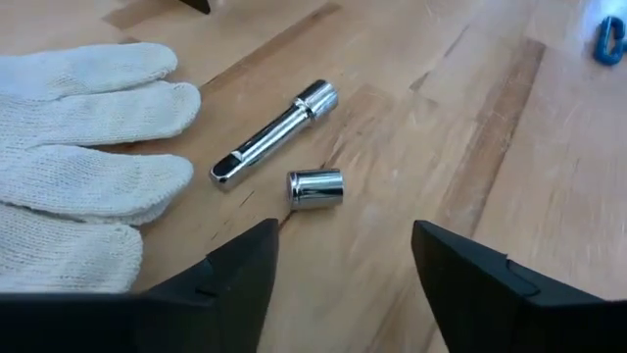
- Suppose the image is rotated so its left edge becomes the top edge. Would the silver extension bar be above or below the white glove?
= below
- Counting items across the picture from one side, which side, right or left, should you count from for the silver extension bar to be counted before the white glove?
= right
